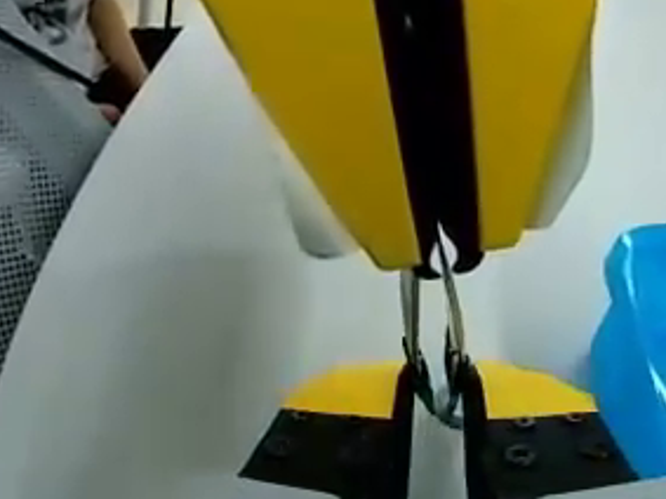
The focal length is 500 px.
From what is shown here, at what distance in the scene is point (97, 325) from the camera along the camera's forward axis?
0.180 metres

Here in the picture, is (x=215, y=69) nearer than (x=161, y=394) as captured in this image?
No

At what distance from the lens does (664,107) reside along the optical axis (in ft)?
0.656

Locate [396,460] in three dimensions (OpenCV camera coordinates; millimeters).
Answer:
(9, 36, 80)

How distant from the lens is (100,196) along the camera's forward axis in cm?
22.2

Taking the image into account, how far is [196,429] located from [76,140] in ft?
0.564

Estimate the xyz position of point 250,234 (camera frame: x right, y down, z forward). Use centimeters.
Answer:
(-3.3, -0.5, 19.6)

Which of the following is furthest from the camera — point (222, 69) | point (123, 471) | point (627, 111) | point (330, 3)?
point (222, 69)

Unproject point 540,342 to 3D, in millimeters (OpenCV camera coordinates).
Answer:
(64, 32, 149)

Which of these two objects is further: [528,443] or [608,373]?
[608,373]

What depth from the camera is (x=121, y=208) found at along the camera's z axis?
0.216 metres

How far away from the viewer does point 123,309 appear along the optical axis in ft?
0.600

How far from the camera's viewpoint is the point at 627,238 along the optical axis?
10.5 cm

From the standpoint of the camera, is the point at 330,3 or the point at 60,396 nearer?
the point at 330,3

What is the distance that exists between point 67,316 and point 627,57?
0.308 m

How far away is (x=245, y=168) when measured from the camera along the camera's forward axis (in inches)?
8.62

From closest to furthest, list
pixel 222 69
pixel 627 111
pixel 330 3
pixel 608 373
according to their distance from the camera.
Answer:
pixel 330 3, pixel 608 373, pixel 627 111, pixel 222 69

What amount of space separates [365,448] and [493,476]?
0.070 ft

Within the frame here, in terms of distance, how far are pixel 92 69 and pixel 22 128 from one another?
567mm

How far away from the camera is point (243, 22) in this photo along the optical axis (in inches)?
1.65

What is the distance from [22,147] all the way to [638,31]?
14.13 inches

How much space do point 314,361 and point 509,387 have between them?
0.258 ft

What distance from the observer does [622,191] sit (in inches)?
6.93
